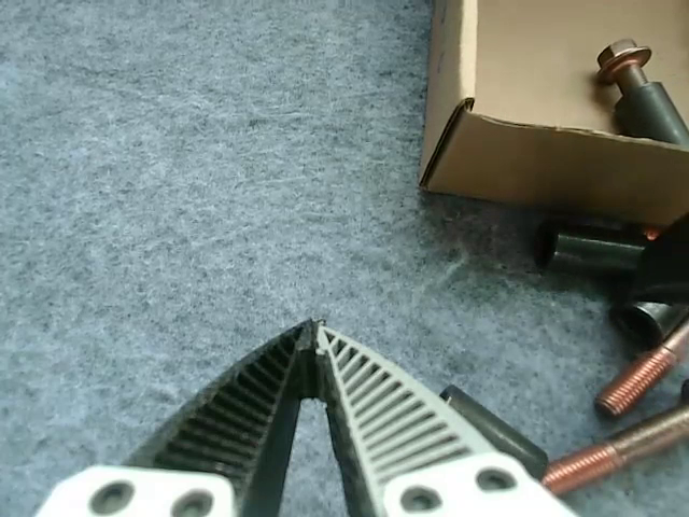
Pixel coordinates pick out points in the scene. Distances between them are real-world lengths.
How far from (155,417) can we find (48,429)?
31mm

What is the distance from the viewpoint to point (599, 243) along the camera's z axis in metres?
0.17

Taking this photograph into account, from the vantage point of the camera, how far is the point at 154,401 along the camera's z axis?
152 mm

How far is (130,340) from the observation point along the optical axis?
0.16 m

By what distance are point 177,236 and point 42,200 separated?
0.164ft

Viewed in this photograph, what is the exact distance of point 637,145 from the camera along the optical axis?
14.2 centimetres

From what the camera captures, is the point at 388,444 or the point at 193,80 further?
the point at 193,80

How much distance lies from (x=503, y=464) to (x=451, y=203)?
12.0 cm

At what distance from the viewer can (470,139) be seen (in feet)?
0.49

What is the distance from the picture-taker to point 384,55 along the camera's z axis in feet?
0.68

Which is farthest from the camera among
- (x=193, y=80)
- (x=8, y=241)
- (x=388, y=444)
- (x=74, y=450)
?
(x=193, y=80)

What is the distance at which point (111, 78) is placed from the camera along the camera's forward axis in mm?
194

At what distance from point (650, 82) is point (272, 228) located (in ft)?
0.52

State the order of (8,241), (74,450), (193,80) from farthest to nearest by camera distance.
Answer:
(193,80), (8,241), (74,450)

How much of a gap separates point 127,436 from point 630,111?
0.21m

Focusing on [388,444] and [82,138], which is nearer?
[388,444]

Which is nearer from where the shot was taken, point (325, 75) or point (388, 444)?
point (388, 444)

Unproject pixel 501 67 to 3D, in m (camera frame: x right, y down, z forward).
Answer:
(0.066, -0.080, 0.206)

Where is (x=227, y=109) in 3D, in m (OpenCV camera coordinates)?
(-0.046, -0.059, 0.192)

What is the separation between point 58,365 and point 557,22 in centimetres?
24.0

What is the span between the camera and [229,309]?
16.4cm

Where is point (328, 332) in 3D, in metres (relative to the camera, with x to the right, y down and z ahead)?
(-0.004, 0.019, 0.123)

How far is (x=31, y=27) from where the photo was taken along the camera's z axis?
0.20 m
